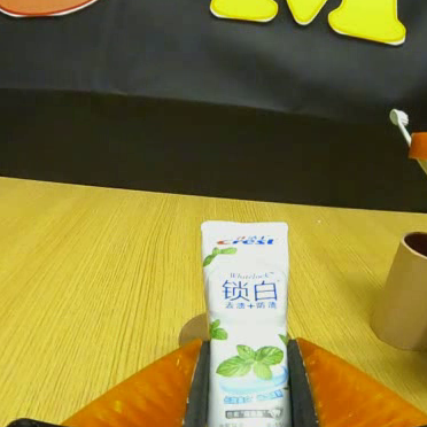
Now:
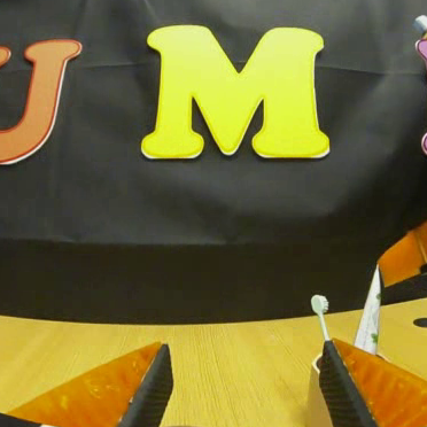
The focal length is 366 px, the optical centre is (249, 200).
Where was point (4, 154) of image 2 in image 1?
[56, 6]
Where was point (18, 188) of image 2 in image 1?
[67, 39]
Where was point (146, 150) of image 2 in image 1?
[215, 9]
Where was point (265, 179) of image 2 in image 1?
[337, 55]
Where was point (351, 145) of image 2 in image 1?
[426, 41]
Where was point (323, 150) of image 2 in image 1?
[398, 39]
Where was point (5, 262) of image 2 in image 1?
[40, 118]
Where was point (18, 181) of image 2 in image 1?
[68, 32]
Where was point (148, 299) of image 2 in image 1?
[193, 166]
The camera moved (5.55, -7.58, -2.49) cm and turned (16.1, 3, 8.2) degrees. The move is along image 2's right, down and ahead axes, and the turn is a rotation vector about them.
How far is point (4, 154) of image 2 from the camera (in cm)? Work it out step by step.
Same point in image 1: (56, 6)
Lens distortion: too large to triangulate
Depth ≈ 53.1 cm
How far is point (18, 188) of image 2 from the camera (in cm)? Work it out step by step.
Same point in image 1: (67, 39)
Lens distortion: too large to triangulate
Depth ≈ 53.4 cm
